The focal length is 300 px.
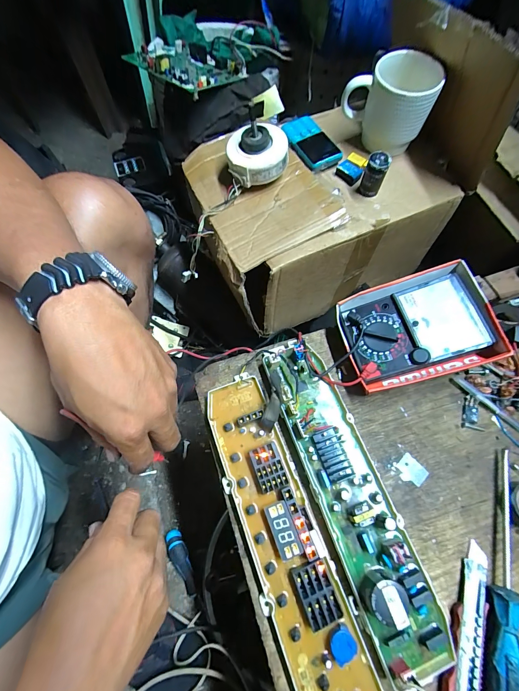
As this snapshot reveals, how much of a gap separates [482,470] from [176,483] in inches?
21.31

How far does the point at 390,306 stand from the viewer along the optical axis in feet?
1.28

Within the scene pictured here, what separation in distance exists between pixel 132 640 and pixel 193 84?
71.2 cm

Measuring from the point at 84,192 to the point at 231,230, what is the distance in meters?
0.20

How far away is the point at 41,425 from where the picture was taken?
38.5cm

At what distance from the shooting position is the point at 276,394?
35.2 cm

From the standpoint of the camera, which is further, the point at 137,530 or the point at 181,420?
the point at 181,420

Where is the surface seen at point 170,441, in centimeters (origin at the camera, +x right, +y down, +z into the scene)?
(-7.6, 8.2, 26.0)

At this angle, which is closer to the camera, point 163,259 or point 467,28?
point 467,28

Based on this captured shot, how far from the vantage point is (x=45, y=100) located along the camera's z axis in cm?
104.0

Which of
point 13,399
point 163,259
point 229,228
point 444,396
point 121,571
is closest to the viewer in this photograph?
point 121,571

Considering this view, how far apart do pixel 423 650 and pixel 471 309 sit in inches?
13.67

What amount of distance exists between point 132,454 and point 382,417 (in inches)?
11.54

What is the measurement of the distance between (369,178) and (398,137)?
3.41 inches

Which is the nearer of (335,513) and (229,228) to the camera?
(335,513)

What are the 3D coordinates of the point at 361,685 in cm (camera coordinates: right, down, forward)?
(9.2, 30.6, 27.3)

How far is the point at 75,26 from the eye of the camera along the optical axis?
84.7 cm

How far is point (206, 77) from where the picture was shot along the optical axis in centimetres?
53.4

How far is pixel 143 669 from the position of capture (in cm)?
48.0

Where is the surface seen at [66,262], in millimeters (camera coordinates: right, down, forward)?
(-135, -58, 212)

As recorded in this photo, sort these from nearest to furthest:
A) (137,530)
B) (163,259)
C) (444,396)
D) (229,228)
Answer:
(137,530) → (444,396) → (229,228) → (163,259)

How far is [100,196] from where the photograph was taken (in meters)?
0.31

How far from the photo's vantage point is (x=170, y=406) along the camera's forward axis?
0.25 meters
